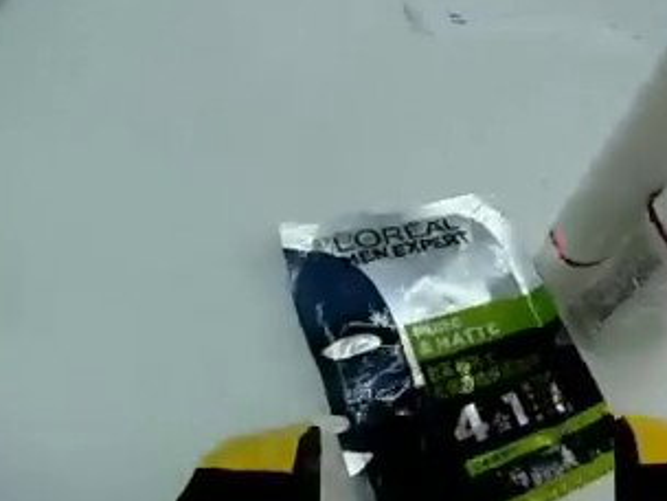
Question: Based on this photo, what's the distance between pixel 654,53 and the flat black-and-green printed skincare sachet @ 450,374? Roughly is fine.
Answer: 43 cm

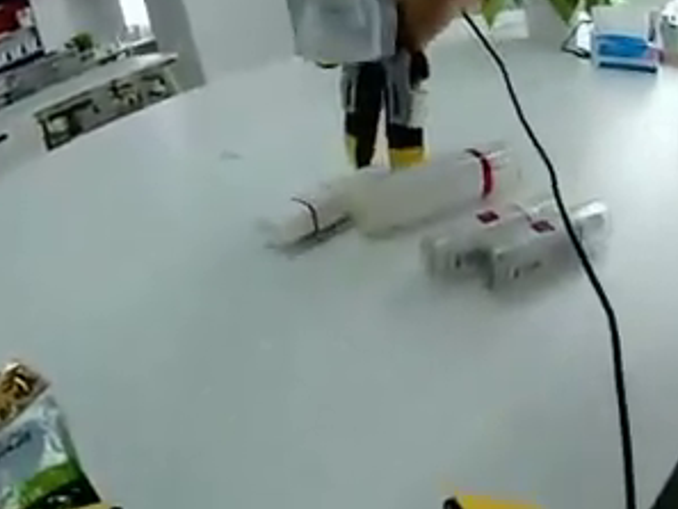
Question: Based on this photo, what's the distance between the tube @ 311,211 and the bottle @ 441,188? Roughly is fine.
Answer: 11 cm

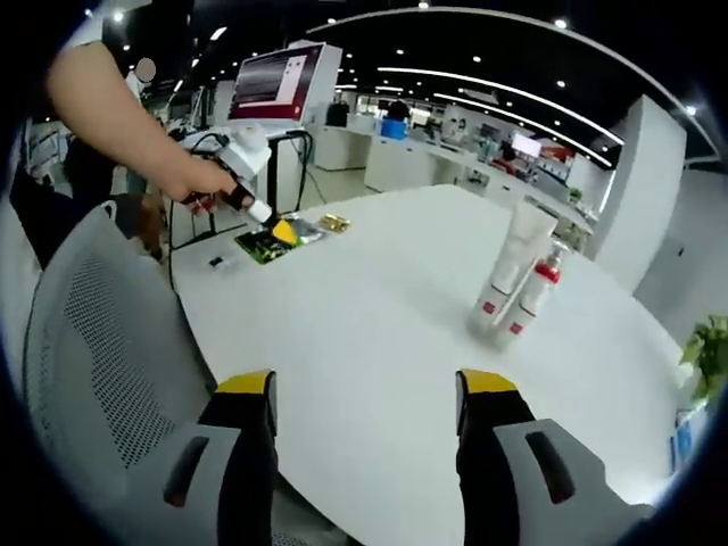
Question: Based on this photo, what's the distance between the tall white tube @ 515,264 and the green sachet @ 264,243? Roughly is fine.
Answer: 40 cm

